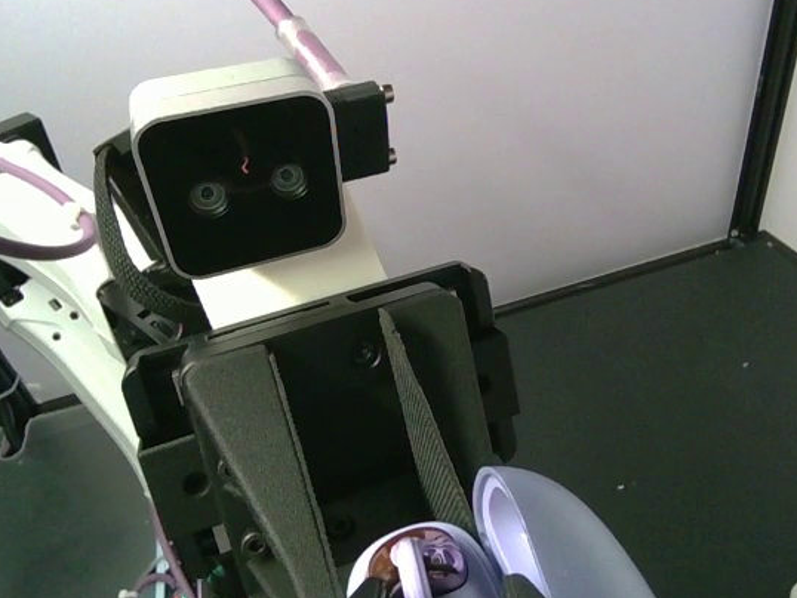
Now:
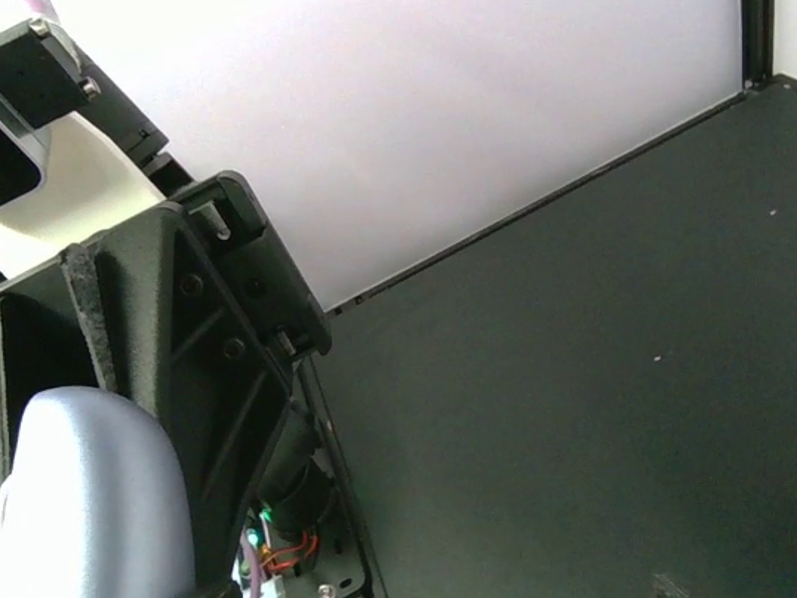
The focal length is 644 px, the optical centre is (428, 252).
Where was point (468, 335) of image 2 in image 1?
hidden
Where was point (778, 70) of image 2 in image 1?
[763, 226]
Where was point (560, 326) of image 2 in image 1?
[531, 432]
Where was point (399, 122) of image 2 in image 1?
[413, 199]
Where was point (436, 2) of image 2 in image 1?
[475, 99]
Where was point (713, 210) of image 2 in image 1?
[689, 349]
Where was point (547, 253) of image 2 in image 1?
[527, 356]
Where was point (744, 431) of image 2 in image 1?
[694, 576]
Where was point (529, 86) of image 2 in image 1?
[540, 193]
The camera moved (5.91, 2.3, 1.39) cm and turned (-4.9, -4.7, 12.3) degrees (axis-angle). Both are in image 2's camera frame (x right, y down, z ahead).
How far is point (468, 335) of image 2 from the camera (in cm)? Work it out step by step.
Match in image 1: hidden, so can't triangulate
Depth ≈ 69.8 cm
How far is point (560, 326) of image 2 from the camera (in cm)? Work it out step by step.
Match in image 1: (531, 432)
Lens distortion: small
With the camera's turn undone = (531, 432) rotated by (4.9, 4.7, -12.3) degrees = (614, 346)
Parallax in x = 614 - 560 = 54 px
Pixels from centre = 614 - 428 = 186 px
Depth = (focal length * move right - pixels from centre * move ahead) / parallax = (644 * 5.91 - 186 * 1.39) / 54 = (3806.04 - 258.54) / 54 = 3547.5 / 54 = 65.7 cm
